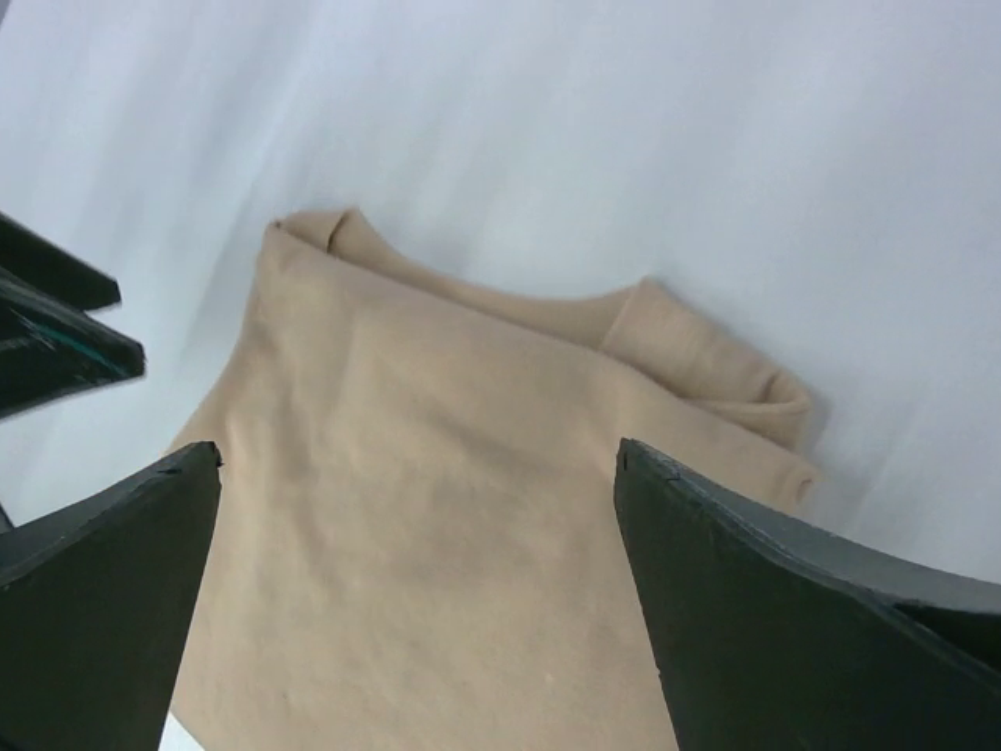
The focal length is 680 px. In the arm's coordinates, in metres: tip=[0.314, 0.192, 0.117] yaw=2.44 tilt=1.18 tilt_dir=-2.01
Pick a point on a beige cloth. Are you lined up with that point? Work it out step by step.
Beige cloth: at (416, 618)
Where the gripper would land if lowered vertically: (587, 482)
Offset right in the image ≈ -0.073 m
Offset up in the image ≈ -0.051 m
Image right, in the arm's axes = (cos(yaw), sin(yaw)) = (cos(2.44), sin(2.44)) = (-0.764, 0.645)
Image up, in the arm's axes = (-sin(yaw), cos(yaw)) = (-0.645, -0.764)
Move = offset right · image right + offset up · image up = -0.073 · (-0.764, 0.645) + (-0.051) · (-0.645, -0.764) = (0.089, -0.008) m
Target = tip + move = (0.314, 0.192) + (0.089, -0.008) = (0.403, 0.184) m
Distance to move = √(0.089² + (-0.008)²) = 0.089 m
Lined up (within 0.02 m)? 0.089 ≥ 0.02, so no
